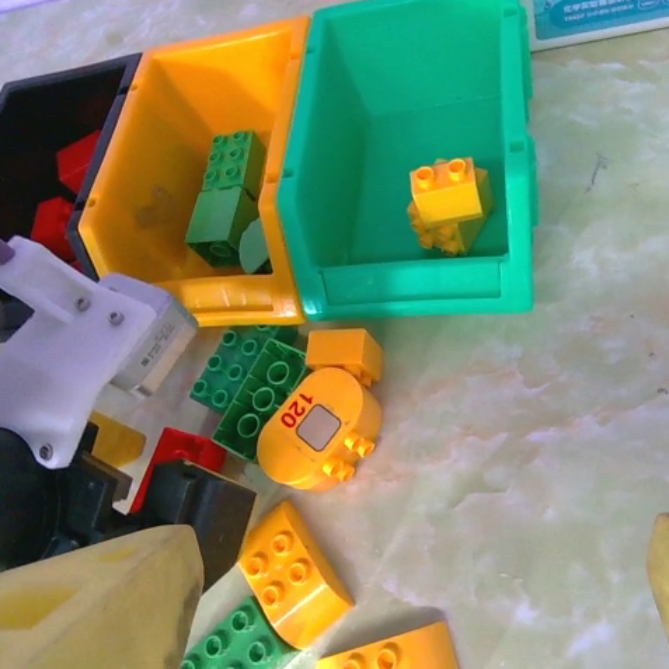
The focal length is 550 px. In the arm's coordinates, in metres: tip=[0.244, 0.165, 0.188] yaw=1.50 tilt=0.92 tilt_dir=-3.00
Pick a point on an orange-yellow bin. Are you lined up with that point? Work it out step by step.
Orange-yellow bin: pixel (192, 94)
Where the gripper would land if it went straight down: (533, 576)
Offset right in the picture ≈ -0.187 m
Offset up in the picture ≈ 0.306 m
Picture right, in the arm's axes = (cos(yaw), sin(yaw)) = (cos(1.50), sin(1.50)) = (0.071, 0.997)
Picture up, in the arm's axes = (-sin(yaw), cos(yaw)) = (-0.997, 0.071)
Move = offset right * picture right + offset up * picture up = -0.187 * (0.071, 0.997) + 0.306 * (-0.997, 0.071) = (-0.318, -0.165) m
Goal = tip + move = (0.244, 0.165) + (-0.318, -0.165) = (-0.074, 0.000) m
Length of the move = sqrt((-0.318)^2 + (-0.165)^2) = 0.358 m
Lined up (within 0.02 m)? 0.358 >= 0.02, so no
